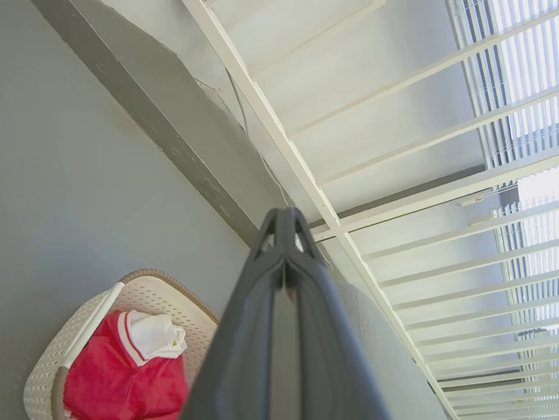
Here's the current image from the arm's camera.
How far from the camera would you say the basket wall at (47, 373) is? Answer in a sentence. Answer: The camera sees the basket wall at (47, 373) at a depth of 29.9cm.
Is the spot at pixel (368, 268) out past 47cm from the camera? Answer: Yes.
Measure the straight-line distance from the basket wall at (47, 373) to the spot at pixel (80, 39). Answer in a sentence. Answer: A straight line from the basket wall at (47, 373) to the spot at pixel (80, 39) would be 59.0cm long.
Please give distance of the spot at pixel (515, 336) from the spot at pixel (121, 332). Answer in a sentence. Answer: From the spot at pixel (515, 336) to the spot at pixel (121, 332) it is 156.3cm.
